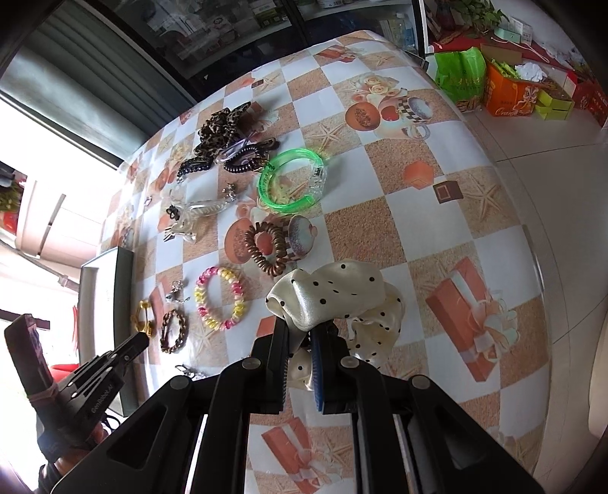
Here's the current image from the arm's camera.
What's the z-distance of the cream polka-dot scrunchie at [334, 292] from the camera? 11.3 centimeters
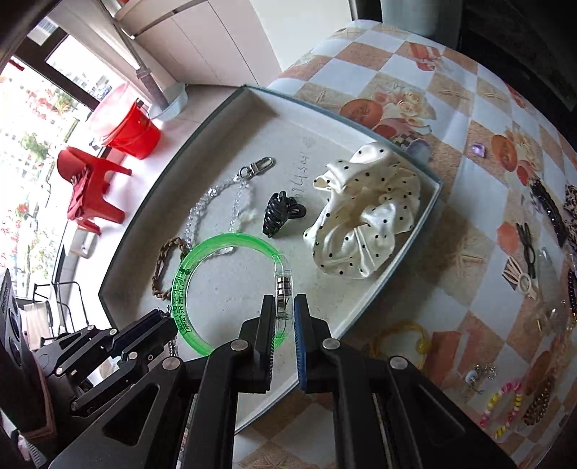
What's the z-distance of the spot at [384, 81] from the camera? 18.4 centimeters
